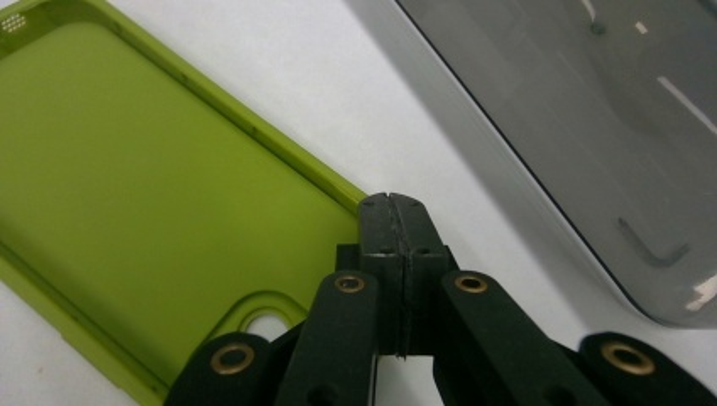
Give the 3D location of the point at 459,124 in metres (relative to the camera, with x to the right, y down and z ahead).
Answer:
(0.039, -0.030, 0.140)

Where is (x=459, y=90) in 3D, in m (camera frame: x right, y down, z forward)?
(0.040, -0.044, 0.146)

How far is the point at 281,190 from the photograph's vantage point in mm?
116

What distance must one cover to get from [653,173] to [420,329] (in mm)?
131

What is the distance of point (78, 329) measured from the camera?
0.294ft

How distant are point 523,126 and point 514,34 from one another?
0.050 metres

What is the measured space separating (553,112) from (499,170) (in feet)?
0.126

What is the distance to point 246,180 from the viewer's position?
0.115 metres

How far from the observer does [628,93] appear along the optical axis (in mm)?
160

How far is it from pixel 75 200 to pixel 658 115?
0.221 meters

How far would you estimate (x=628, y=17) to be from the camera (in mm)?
181

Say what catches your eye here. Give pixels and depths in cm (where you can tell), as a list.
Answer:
- case [153, 170]: 11.2 cm
- clear box [591, 127]

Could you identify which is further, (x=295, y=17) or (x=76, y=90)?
(x=295, y=17)

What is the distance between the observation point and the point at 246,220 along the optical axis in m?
0.110

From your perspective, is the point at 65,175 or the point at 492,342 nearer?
the point at 492,342

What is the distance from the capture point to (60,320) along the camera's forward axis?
3.53 inches

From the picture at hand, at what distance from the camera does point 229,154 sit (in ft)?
0.384

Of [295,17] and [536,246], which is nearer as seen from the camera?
[536,246]
